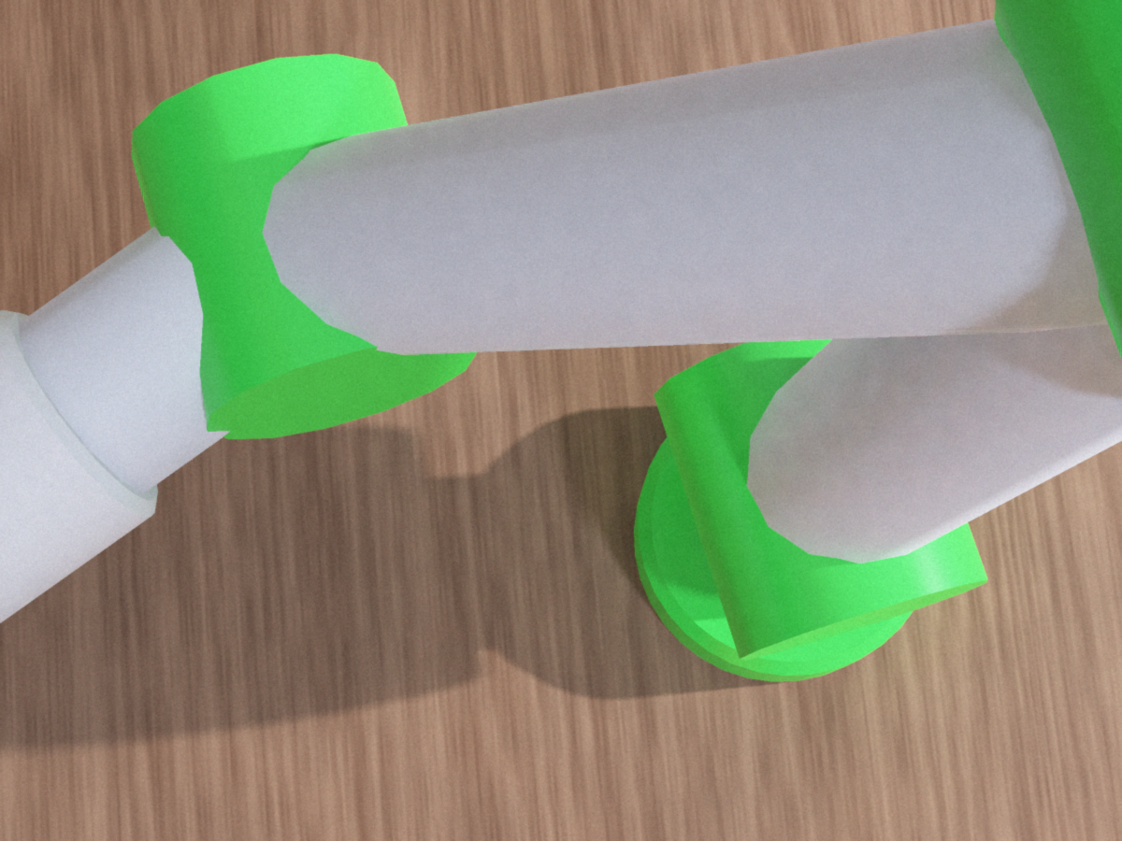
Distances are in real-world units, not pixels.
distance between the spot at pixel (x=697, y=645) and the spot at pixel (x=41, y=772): 215 mm
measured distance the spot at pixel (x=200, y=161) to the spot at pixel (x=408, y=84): 202 mm
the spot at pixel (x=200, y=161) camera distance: 473 mm
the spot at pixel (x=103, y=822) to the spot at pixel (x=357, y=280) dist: 256 mm
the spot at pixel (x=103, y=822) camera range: 612 mm
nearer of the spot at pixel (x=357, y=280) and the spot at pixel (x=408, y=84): the spot at pixel (x=357, y=280)
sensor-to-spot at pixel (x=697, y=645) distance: 599 mm
